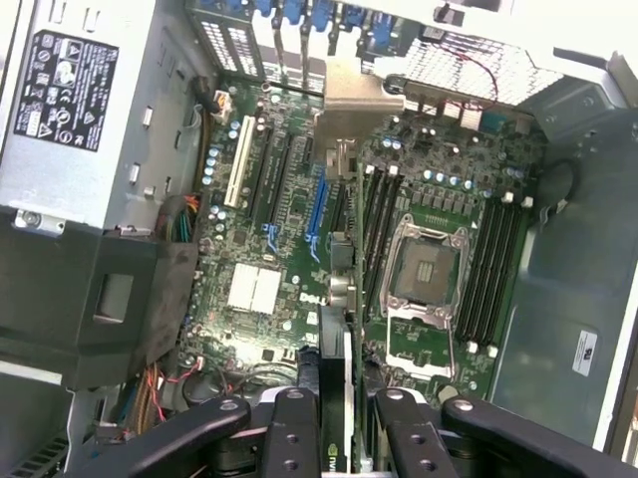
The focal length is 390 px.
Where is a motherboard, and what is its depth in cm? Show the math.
Position in the image: (449, 173)
Endpoints: (206, 220), (517, 263)
Apparent span = √((517 − 206)² + (263 − 220)²) = 314 px
True span ≈ 30.7 cm
Depth = focal length × true span / apparent span = 390 × 30.7 / 314 = 38.1 cm
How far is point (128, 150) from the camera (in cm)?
24.3
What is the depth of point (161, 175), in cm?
30.4
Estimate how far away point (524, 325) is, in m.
0.357
